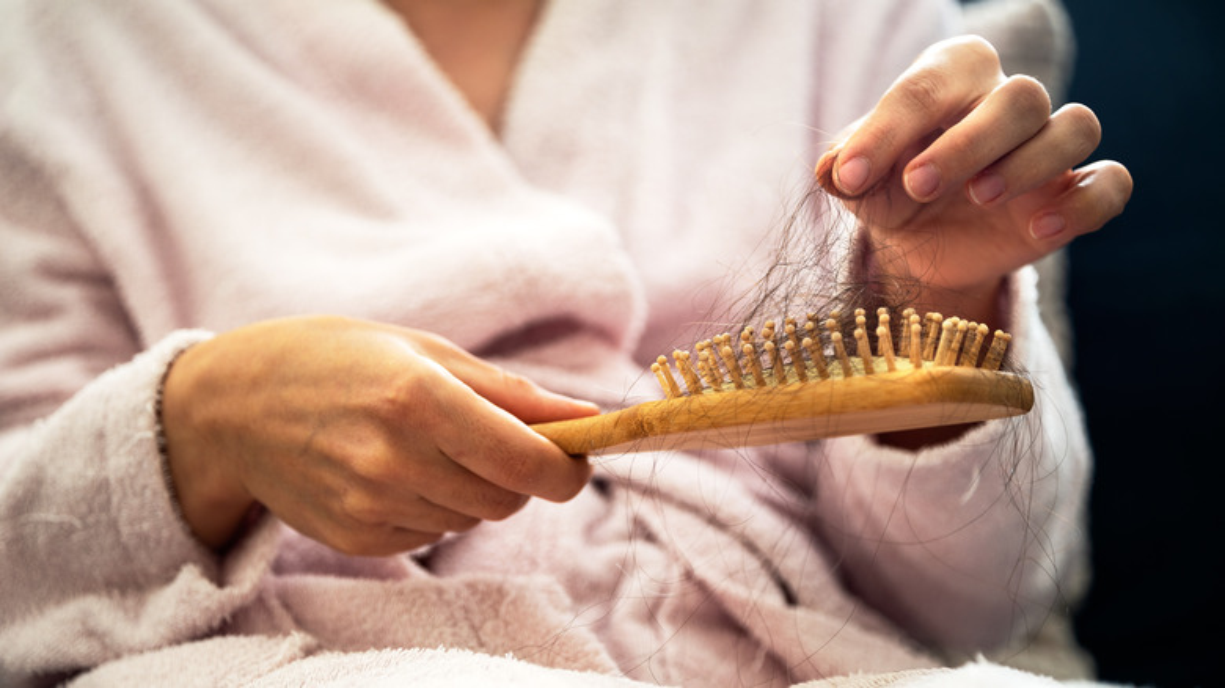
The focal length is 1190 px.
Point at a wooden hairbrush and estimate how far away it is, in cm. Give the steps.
Position in the image: (811, 385)
Opposite edges: (533, 428), (1027, 380)
Apparent size = √((1027 - 533)² + (428 - 380)²) = 496 px
True size ≈ 15.8 cm
Distance from the camera = focal length · true size / apparent size = 1190 · 15.8 / 496 = 37.9 cm
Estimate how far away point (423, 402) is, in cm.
42.7
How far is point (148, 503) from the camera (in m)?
0.497
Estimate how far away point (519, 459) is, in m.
0.427
